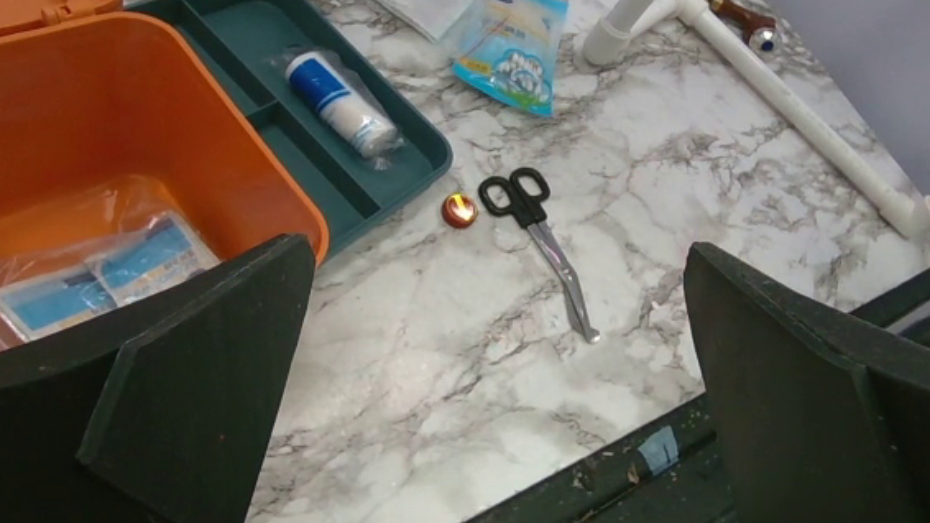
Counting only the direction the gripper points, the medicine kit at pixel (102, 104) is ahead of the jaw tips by 16.5 centimetres.
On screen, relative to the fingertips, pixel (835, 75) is higher.
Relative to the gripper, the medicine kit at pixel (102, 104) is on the left.
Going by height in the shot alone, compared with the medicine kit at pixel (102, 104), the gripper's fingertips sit lower.
